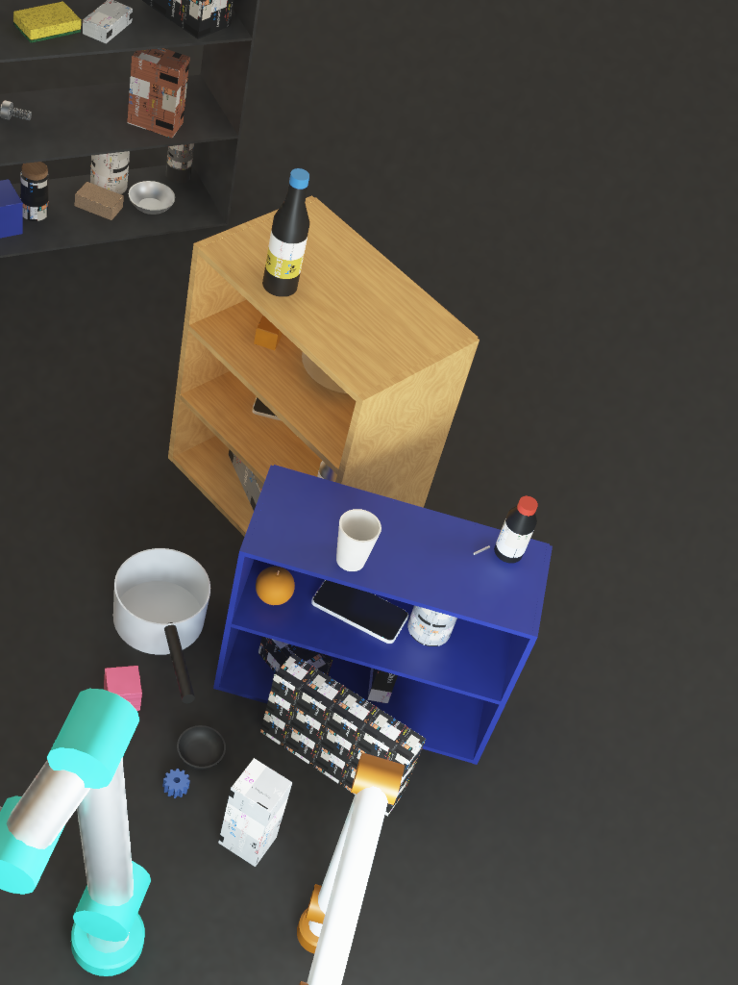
What's the z-distance of the box @ x=255, y=812 from the camera?
A) 11 ft B) 16 ft C) 24 ft D) 7 ft
D)
Along the viewing direction, how far away is the gear @ x=176, y=783?
A) 4 ft B) 8 ft
B)
farther from camera: the cube @ x=124, y=684 or the spot at pixel x=525, y=350?
A) the spot at pixel x=525, y=350 B) the cube @ x=124, y=684
A)
Which has the larger distance to the camera, the spot at pixel x=49, y=261 or the bottle @ x=288, y=239?
A) the bottle @ x=288, y=239 B) the spot at pixel x=49, y=261
B)
